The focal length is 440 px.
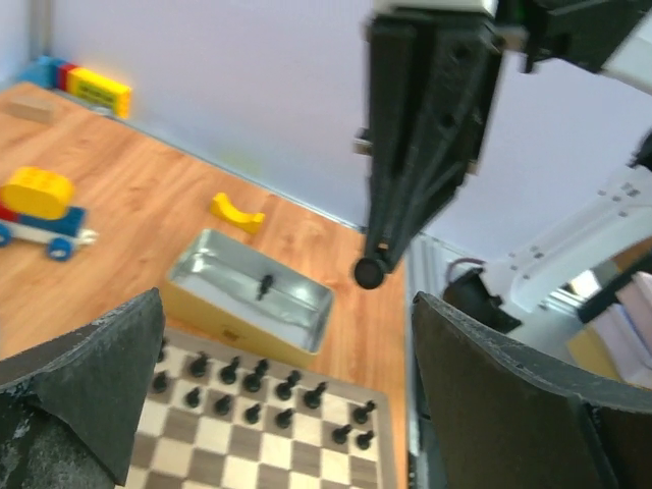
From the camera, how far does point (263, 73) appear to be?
2.397 ft

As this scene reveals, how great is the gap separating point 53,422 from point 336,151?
2.481ft

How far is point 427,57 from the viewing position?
0.222 m

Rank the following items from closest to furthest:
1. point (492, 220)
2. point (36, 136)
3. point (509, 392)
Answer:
1. point (509, 392)
2. point (36, 136)
3. point (492, 220)

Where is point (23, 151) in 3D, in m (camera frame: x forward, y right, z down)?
(0.574, -0.417, -0.129)

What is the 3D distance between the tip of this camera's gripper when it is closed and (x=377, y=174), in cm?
11.4

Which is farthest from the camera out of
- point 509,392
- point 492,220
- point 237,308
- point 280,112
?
point 492,220

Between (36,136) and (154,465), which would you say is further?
(36,136)

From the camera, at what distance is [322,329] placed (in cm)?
53.9

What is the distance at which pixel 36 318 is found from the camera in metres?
0.419

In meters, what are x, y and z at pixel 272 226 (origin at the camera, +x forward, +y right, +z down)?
(0.692, -0.086, -0.028)

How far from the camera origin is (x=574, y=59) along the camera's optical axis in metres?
0.298

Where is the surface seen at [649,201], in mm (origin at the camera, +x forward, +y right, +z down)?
(452, 314, -42)

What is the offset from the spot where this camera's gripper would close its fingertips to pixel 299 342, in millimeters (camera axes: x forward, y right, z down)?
(394, -21, 103)

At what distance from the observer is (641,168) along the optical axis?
46.8cm

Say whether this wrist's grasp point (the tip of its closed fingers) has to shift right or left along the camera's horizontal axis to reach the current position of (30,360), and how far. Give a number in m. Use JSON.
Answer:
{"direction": "left", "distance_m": 0.045}

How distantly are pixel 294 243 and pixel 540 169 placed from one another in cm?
44.2

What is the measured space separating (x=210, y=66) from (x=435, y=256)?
1.722 feet

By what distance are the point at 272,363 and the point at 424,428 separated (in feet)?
0.688

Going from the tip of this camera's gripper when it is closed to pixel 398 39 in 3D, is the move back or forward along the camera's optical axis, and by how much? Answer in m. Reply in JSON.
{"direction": "forward", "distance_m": 0.068}

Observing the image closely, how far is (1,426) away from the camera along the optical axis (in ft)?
0.197

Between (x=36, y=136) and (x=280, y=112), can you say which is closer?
(x=36, y=136)

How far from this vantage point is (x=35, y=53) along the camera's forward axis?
0.720 meters

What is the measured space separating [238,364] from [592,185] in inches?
26.94

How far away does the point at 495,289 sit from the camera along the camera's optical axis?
0.533 metres

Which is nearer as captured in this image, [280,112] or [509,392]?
[509,392]

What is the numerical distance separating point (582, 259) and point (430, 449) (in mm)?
272
